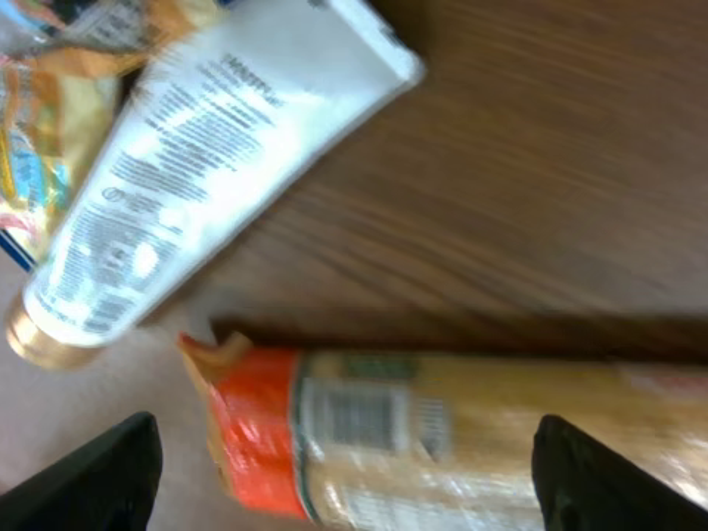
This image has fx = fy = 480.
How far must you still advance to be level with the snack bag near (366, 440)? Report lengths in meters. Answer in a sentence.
In the pointing direction, the distance still to close between the jaws and the snack bag near (366, 440) is 0.064 m.
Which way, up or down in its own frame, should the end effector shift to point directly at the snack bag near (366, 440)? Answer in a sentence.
In the end effector's frame, the vertical direction toward the snack bag near (366, 440) is down.
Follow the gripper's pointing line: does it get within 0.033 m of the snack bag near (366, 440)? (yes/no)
no
